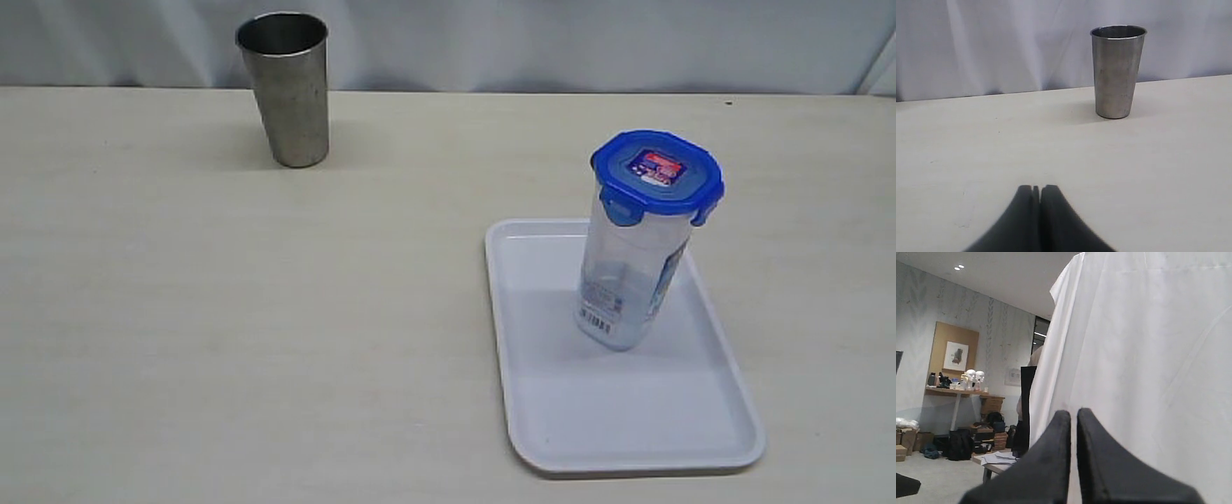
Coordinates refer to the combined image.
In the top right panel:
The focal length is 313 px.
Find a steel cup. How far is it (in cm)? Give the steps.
Pixel: (1116, 71)
Edge pixels: (1118, 25), (1118, 119)
Span in pixels = 119 − 25 = 94 px
Actual span ≈ 16.2 cm
Depth = focal length × actual span / span in pixels = 313 × 16.2 / 94 = 53.9 cm
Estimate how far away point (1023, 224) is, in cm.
8.5
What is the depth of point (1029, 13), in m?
0.59
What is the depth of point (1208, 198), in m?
0.38
